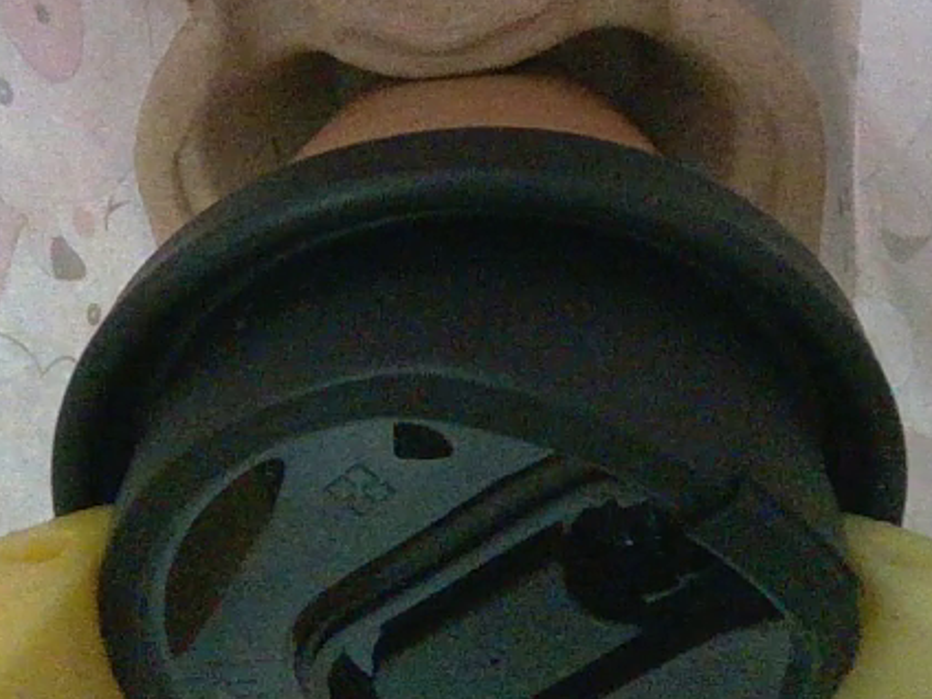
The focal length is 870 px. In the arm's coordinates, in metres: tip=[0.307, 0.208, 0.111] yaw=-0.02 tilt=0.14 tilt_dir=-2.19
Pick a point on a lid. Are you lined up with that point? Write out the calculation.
Lid: at (469, 445)
Going straight down, the gripper lands at: (476, 555)
Offset right in the picture ≈ -0.001 m
Offset up in the picture ≈ 0.027 m
Picture right, in the arm's axes = (cos(yaw), sin(yaw)) = (cos(-0.02), sin(-0.02)) = (1.000, -0.020)
Picture up, in the arm's axes = (-sin(yaw), cos(yaw)) = (0.020, 1.000)
Move = offset right · picture right + offset up · picture up = -0.001 · (1.000, -0.020) + 0.027 · (0.020, 1.000) = (0.000, 0.027) m
Goal = tip + move = (0.307, 0.208) + (0.000, 0.027) = (0.307, 0.235) m
Length of the move = √(0.000² + 0.027²) = 0.027 m
Lined up (within 0.02 m)? 0.027 ≥ 0.02, so no
